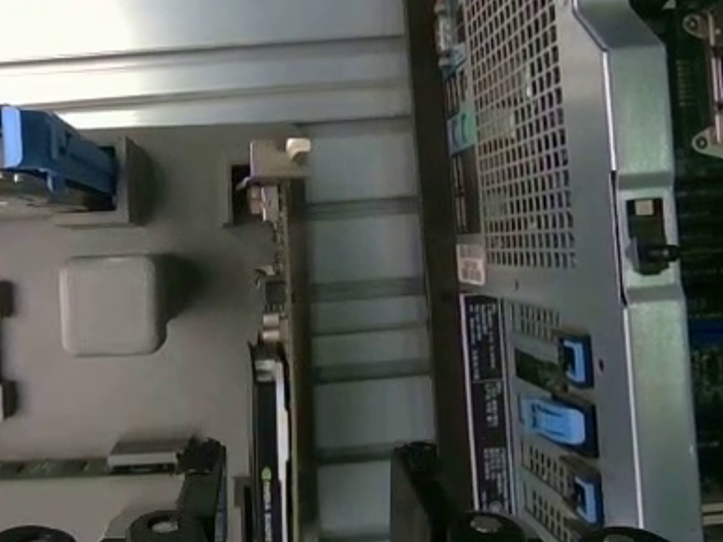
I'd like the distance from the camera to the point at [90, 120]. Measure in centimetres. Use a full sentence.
Looking through the camera, the point at [90, 120] is about 34.1 cm away.
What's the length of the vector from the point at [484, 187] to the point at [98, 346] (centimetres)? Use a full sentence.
The estimated distance from the point at [98, 346] to the point at [484, 187] is 16.9 cm.
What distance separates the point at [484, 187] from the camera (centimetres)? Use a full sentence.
From the lens, the point at [484, 187] is about 30.6 cm away.
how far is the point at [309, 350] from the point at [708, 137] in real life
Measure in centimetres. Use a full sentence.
In the real scene, the point at [708, 137] and the point at [309, 350] are separated by 21.3 cm, point to point.
